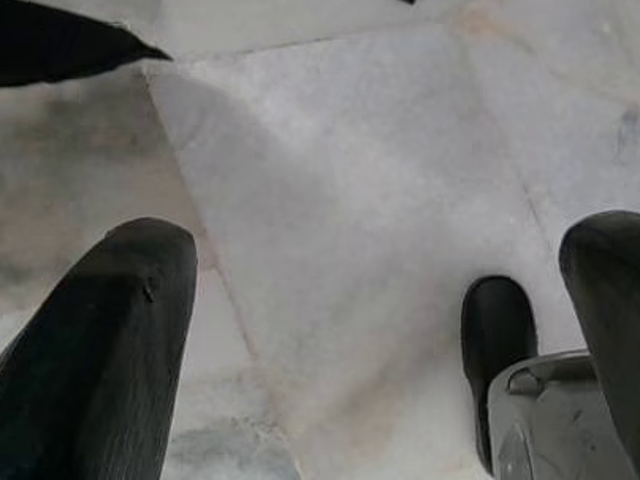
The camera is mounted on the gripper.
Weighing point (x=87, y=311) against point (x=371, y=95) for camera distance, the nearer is point (x=87, y=311).
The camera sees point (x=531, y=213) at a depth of 62.0 cm.
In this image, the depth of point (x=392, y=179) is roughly 64.3 cm.
